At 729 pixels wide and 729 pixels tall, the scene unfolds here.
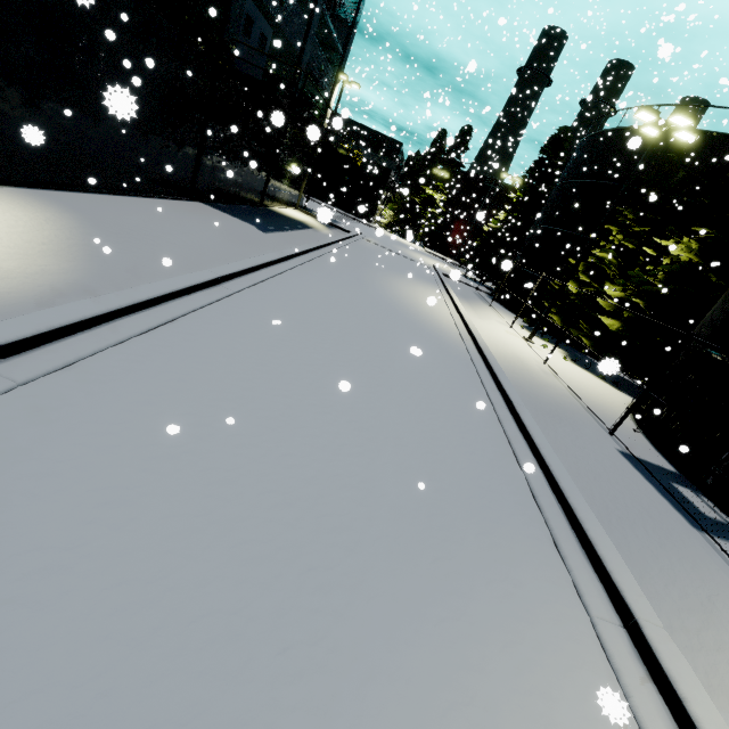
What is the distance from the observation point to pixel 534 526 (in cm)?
511

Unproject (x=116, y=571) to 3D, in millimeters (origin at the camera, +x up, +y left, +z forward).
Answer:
(-1499, 1796, 2643)

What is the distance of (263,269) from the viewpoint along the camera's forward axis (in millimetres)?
10758

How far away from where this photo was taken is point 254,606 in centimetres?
279

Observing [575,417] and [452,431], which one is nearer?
[452,431]

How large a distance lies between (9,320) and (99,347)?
87 cm

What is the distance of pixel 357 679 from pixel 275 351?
4.96 meters

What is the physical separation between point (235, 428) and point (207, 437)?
368 millimetres

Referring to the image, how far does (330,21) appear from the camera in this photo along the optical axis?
21875 millimetres

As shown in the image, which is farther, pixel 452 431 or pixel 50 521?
pixel 452 431

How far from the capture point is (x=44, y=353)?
164 inches

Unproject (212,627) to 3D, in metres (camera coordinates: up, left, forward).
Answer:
(-1.85, 1.07, 2.57)

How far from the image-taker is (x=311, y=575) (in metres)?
3.20

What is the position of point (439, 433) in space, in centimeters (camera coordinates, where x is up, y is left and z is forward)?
(-120, -130, 636)

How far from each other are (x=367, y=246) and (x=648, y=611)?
26512 mm

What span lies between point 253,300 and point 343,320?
7.97ft

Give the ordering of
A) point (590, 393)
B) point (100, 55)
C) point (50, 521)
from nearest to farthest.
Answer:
point (50, 521), point (100, 55), point (590, 393)

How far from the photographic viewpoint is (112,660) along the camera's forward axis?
7.30ft

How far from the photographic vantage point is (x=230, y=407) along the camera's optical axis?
15.6ft

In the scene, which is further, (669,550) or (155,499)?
(669,550)

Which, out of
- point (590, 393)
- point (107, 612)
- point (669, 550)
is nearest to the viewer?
point (107, 612)

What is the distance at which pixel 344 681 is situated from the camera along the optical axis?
2.61 meters

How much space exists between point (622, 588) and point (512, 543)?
1.24m
